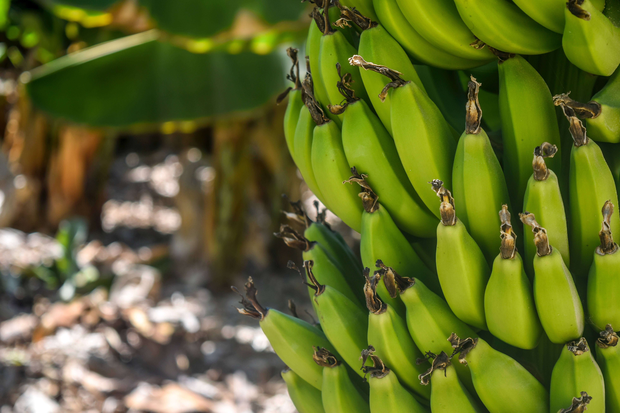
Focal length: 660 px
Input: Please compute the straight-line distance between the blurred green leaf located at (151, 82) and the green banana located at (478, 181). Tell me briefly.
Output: Just about 147.9 cm.
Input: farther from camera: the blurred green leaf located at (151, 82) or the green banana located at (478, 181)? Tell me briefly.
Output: The blurred green leaf is further.
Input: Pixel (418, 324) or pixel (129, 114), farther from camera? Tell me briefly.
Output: It's pixel (129, 114).
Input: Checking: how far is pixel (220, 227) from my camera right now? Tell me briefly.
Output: Estimated at 222.7 cm.
